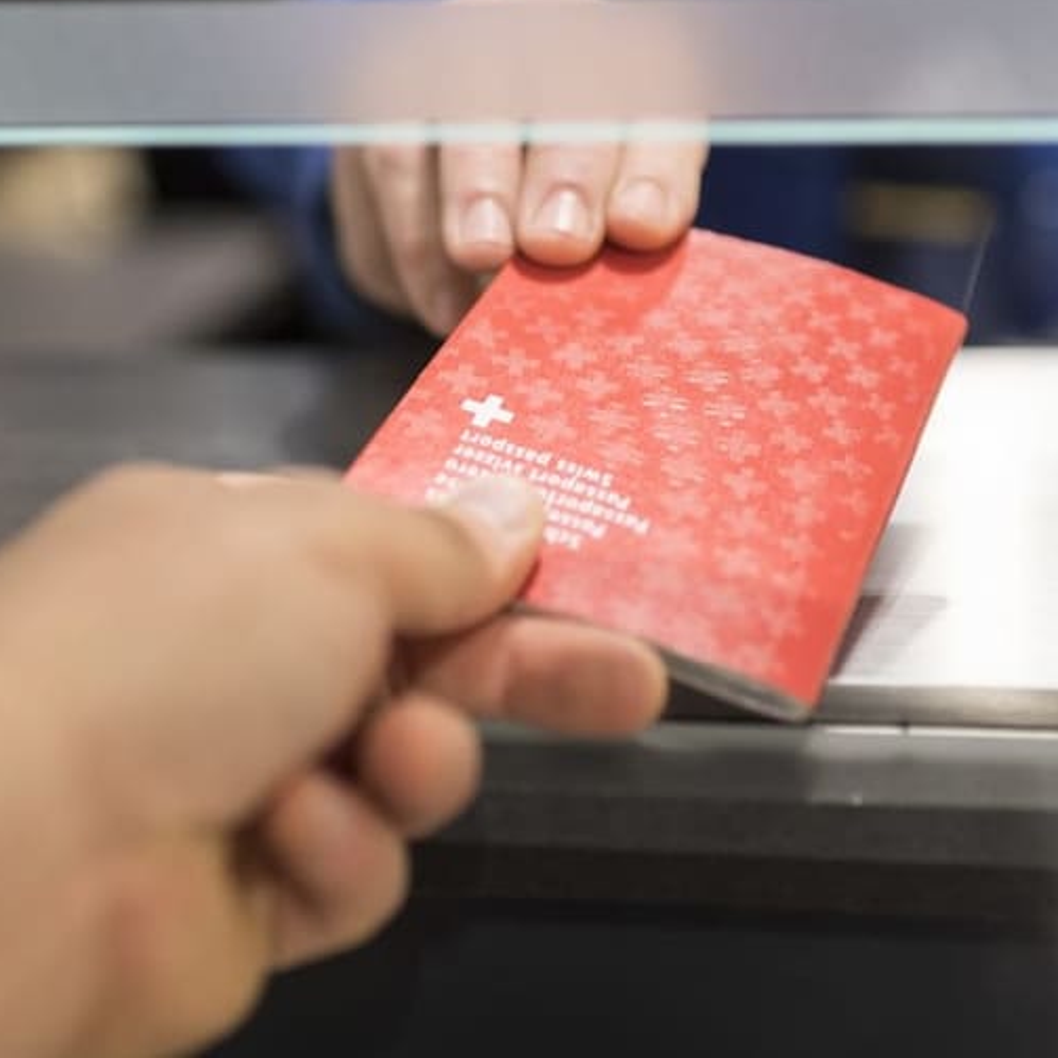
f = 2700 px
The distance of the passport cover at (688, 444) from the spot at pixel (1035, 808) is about 8.7 cm.
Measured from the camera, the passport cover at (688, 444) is 47.6 cm away.
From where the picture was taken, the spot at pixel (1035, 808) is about 47.0 cm away.
